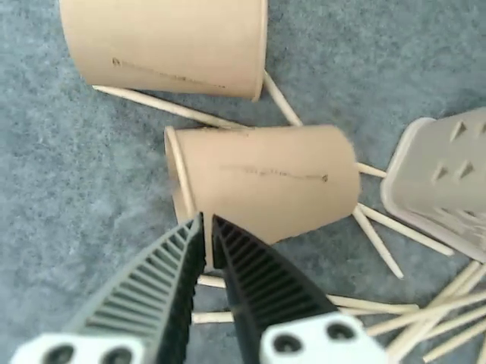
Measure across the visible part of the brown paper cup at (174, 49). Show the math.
True span ~ 9.0 cm
Edge pixels: (69, 49), (265, 49)
Apparent span = 265 - 69 = 196 px
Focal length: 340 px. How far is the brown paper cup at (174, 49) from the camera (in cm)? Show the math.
Distance from the camera = focal length * true span / apparent span = 340 * 9.0 / 196 = 15.6 cm
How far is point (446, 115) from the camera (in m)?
0.25
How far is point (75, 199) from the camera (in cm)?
19.5
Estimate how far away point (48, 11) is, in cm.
19.6
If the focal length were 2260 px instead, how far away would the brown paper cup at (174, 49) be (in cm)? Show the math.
Distance from the camera = focal length * true span / apparent span = 2260 * 9.0 / 196 = 103.8 cm
